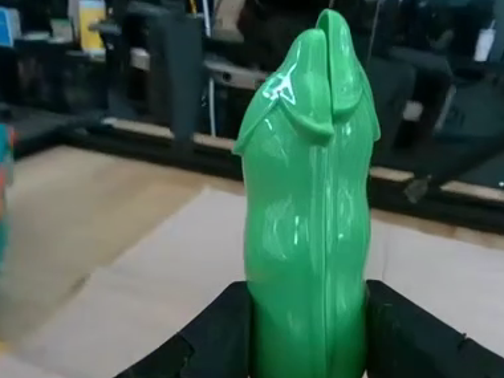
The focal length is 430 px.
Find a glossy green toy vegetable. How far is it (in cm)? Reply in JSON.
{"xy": [311, 130], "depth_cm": 8.8}
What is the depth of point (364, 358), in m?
0.095
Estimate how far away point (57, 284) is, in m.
0.345
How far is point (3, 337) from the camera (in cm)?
28.7
